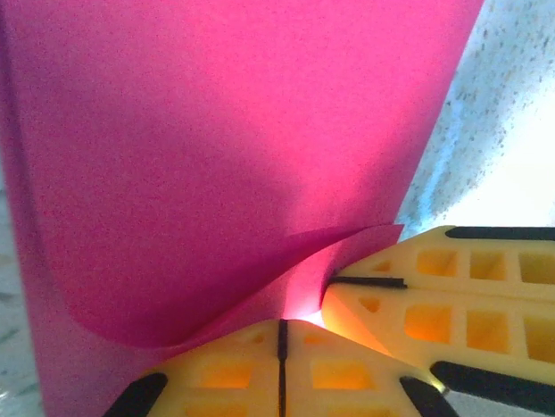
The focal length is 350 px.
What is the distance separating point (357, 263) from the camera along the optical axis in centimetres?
10.3

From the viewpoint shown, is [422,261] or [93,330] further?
[422,261]

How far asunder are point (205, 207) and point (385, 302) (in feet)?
0.178

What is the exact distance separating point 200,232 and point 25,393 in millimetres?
36

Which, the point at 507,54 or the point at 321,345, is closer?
the point at 321,345

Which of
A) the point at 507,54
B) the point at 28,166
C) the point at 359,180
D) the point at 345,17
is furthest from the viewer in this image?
the point at 507,54

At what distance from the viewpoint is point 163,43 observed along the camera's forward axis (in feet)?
0.144

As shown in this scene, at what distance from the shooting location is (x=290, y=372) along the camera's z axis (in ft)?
0.209

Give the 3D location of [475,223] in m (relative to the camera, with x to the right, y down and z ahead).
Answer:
(0.104, 0.008, 0.181)

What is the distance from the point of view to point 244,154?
60 mm

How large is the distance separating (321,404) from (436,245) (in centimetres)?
6.1

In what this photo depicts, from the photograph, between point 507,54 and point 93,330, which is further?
point 507,54

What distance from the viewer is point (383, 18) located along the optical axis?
0.068 metres

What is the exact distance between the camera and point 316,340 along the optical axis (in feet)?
0.251

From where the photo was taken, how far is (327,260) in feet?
0.306

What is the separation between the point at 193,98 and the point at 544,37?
0.473 ft

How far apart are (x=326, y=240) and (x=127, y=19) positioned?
6.6 centimetres

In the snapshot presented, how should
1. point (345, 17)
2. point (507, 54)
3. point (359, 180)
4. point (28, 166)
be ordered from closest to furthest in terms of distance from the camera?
point (28, 166), point (345, 17), point (359, 180), point (507, 54)

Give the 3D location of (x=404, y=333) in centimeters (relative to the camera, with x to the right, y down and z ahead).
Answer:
(2.9, 2.9, 7.9)

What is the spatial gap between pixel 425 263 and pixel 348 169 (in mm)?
40

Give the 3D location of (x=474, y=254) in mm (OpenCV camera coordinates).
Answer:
(53, 13, 93)

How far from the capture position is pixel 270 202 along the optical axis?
0.231 ft

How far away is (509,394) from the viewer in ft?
0.208
